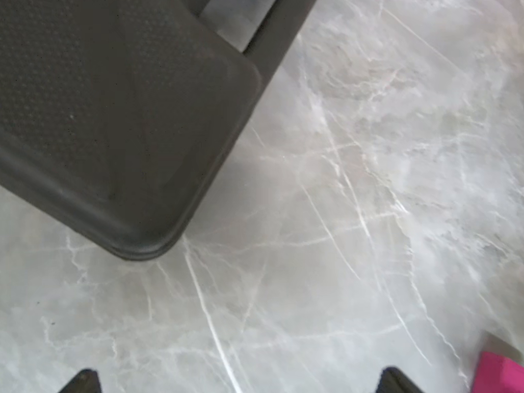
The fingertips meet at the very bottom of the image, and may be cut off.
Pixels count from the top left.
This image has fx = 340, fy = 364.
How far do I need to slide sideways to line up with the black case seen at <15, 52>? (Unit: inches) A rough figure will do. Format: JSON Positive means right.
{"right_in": -2}
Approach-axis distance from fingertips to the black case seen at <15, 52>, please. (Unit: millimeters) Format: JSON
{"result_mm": 33}
